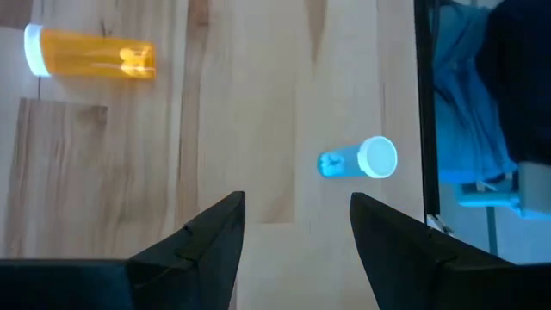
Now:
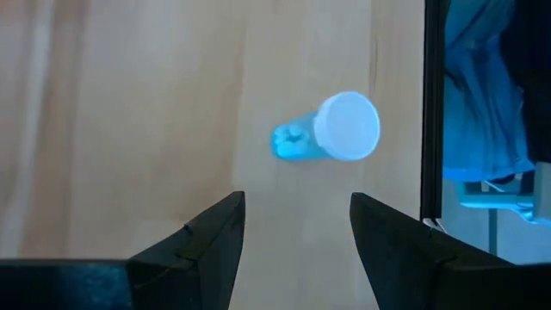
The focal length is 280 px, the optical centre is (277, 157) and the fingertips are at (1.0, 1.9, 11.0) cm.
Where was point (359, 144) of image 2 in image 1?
[385, 168]
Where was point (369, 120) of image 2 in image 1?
[390, 152]
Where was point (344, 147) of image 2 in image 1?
[376, 170]
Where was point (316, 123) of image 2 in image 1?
[358, 157]
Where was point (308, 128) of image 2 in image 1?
[344, 156]
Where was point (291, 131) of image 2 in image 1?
[331, 157]
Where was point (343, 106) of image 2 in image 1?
[374, 146]
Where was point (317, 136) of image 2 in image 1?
[359, 164]
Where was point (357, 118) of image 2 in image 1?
[383, 152]
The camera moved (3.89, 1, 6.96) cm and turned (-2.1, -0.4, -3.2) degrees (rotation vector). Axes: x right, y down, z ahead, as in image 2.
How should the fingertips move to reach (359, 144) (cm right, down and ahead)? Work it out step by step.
Same point in image 1: (385, 168)
Lens distortion: small
Corrected for the turn = (385, 168) rotated by (2.1, 0.4, 3.2) degrees = (387, 164)
Disparity in x = 387 - 359 = 28 px
Pixels from centre = 387 - 277 = 110 px
Depth = (focal length * move right - pixels from centre * move ahead) / disparity = (280 * 3.89 - 110 * 6.96) / 28 = (1089.2 - 765.6) / 28 = 323.6 / 28 = 11.6 cm
Right of the camera = (x - centre x) * depth / focal length = (359 - 277) * 11.6 / 280 = 3.4 cm
Down from the camera = (y - centre y) * depth / focal length = (144 - 157) * 11.6 / 280 = -0.5 cm
From the fingertips = (right, down, depth) - fingertips = (3.4, -0.5, 11.6) - (1.0, 1.9, 11.0) = (2.4, -2.4, 0.6) cm
Would closing now pinch that exact spot? no
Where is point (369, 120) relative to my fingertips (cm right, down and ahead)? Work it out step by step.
Same point in image 1: (390, 152)
Lens distortion: small
Corrected for the turn = (390, 152) rotated by (2.1, 0.4, 3.2) degrees = (393, 148)
Disparity in y = 148 - 120 = 28 px
Pixels from centre = 148 - 157 = -9 px
Depth = (focal length * move down - pixels from centre * move ahead) / disparity = (280 * 1 - (-9) * 6.96) / 28 = (280 - (-62.64)) / 28 = 342.64 / 28 = 12.2 cm
Right of the camera = (x - centre x) * depth / focal length = (369 - 277) * 12.2 / 280 = 4.0 cm
Down from the camera = (y - centre y) * depth / focal length = (120 - 157) * 12.2 / 280 = -1.6 cm
From the fingertips = (right, down, depth) - fingertips = (4.0, -1.6, 12.2) - (1.0, 1.9, 11.0) = (3.0, -3.5, 1.2) cm
Would closing now pinch that exact spot? no
